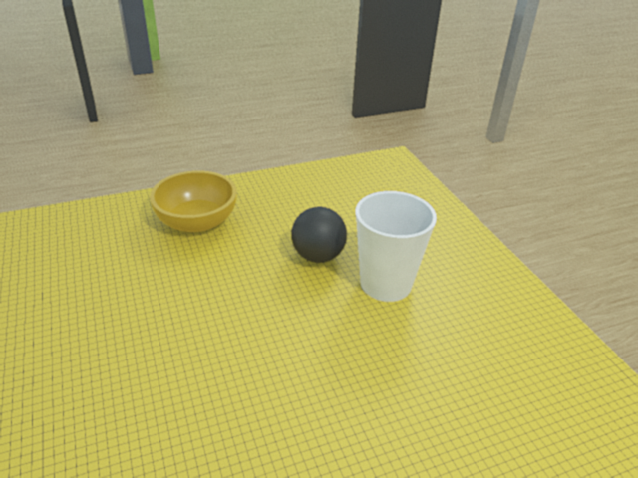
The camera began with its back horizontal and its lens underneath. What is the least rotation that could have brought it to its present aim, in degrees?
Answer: 52
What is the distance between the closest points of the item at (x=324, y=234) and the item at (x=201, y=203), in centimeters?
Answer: 8.7
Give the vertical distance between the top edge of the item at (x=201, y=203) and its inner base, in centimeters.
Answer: 3.3
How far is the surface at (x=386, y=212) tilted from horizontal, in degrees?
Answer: 83
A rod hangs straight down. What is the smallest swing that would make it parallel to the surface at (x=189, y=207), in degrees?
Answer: 90
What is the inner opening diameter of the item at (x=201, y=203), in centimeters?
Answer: 9.8
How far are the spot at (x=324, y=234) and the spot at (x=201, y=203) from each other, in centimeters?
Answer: 20.7
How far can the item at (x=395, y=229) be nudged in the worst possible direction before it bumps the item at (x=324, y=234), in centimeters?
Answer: 2.3
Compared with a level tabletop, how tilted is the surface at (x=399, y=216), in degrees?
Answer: 83
